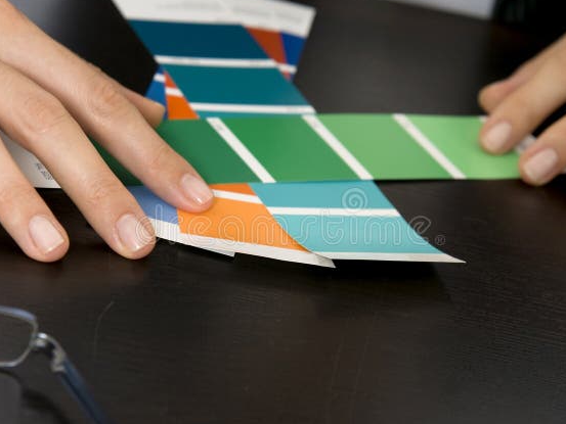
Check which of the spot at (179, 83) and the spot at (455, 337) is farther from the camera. spot at (179, 83)
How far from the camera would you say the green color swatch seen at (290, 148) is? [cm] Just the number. 44.7
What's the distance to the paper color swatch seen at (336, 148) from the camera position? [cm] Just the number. 45.3
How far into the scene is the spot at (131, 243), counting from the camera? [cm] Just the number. 38.6
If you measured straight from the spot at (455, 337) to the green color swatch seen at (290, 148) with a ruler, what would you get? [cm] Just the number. 10.3
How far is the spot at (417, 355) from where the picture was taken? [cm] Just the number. 37.2
